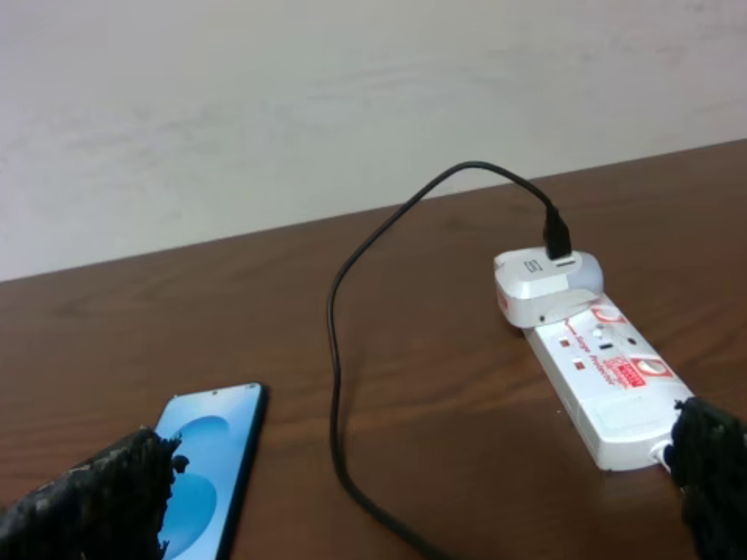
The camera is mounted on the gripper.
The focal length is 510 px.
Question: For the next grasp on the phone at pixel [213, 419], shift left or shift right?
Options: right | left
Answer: left

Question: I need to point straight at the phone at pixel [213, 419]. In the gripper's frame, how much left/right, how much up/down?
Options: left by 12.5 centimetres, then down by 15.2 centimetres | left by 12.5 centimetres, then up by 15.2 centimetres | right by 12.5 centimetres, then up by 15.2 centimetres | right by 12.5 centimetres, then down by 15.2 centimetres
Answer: left by 12.5 centimetres, then down by 15.2 centimetres

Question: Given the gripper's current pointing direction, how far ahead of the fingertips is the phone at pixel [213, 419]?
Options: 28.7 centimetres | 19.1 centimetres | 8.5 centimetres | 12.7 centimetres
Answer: 19.1 centimetres

